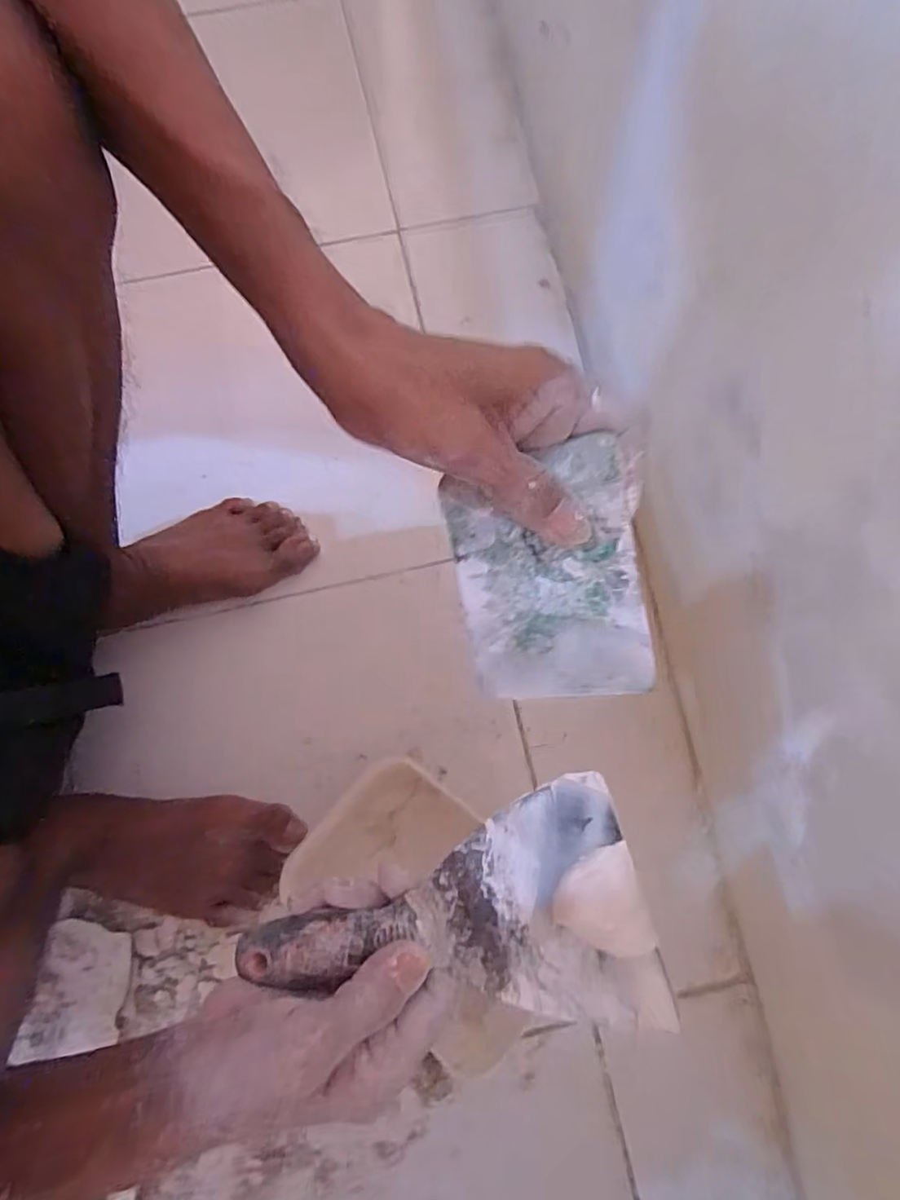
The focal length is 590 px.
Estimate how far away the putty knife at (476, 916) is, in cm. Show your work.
Edges: (236, 950), (674, 1001)
True size parallel to the image plane: about 19.3 cm
Size in the image = sqrt((674 - 236)^2 + (1001 - 950)^2) = 441 px
Distance from the camera = focal length * true size / size in the image = 590 * 19.3 / 441 = 25.8 cm
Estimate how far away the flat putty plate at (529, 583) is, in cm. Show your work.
Edges: (556, 444), (601, 697)
True size parallel to the image plane: about 11.0 cm
Size in the image = sqrt((601 - 556)^2 + (697 - 444)^2) = 257 px
Distance from the camera = focal length * true size / size in the image = 590 * 11.0 / 257 = 25.3 cm
